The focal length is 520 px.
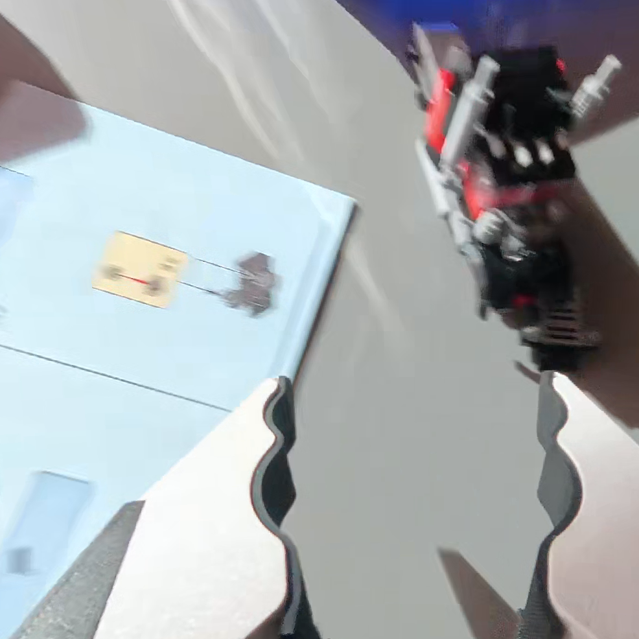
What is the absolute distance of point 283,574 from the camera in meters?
0.073

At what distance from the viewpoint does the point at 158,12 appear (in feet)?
0.836

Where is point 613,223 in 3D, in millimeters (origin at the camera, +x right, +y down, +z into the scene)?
(129, -41, 222)

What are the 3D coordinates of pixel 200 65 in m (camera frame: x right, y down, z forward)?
(-0.043, -0.095, 0.245)

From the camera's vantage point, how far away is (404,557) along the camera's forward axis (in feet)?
0.539

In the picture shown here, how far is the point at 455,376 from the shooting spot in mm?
192

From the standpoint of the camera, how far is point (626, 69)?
258mm

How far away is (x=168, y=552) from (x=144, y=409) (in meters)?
0.110

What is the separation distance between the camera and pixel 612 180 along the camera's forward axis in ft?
0.761

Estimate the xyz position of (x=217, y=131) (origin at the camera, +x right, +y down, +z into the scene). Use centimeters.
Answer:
(-3.6, -6.8, 23.3)

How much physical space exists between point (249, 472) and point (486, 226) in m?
0.127

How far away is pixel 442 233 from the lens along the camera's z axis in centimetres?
21.8

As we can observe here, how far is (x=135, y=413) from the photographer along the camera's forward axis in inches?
7.26

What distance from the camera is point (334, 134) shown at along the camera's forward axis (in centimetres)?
23.5
